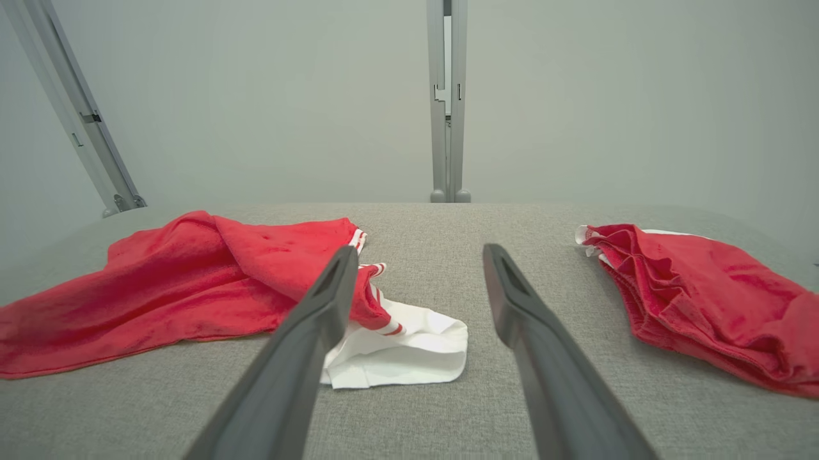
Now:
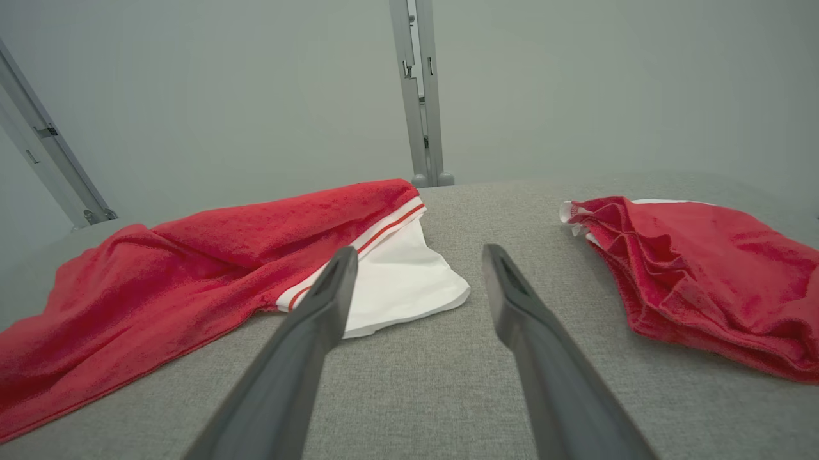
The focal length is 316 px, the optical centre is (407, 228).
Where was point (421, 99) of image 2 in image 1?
[447, 118]
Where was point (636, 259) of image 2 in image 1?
[641, 276]
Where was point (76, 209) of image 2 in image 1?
[109, 193]
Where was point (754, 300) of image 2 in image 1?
[739, 320]
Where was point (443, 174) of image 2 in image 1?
[460, 191]
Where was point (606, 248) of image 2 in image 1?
[616, 267]
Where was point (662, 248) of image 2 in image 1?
[664, 269]
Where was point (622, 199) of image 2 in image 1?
[632, 227]
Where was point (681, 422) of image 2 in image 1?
[672, 413]
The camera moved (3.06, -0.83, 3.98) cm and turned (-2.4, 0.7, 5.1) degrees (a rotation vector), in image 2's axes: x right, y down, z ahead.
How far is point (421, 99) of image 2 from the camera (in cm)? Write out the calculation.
Same point in image 1: (447, 118)
Lens distortion: small
Corrected for the turn = (447, 118) rotated by (2.4, -0.7, -5.1) degrees = (433, 100)
Disparity in x = 433 - 421 = 12 px
Pixels from centre = 433 - 407 = 26 px
Depth = (focal length * move right - pixels from centre * move ahead) / disparity = (316 * 3.06 - 26 * 3.98) / 12 = (966.96 - 103.48) / 12 = 863.48 / 12 = 72.0 cm
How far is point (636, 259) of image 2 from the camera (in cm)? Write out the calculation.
Same point in image 1: (641, 276)
Lens distortion: small
Corrected for the turn = (641, 276) rotated by (2.4, -0.7, -5.1) degrees = (637, 242)
Disparity in y = 242 - 259 = -17 px
Pixels from centre = 242 - 228 = 14 px
Depth = (focal length * move down - pixels from centre * move ahead) / disparity = (316 * (-0.83) - 14 * 3.98) / (-17) = (-262.28 - 55.72) / (-17) = -318 / (-17) = 18.7 cm
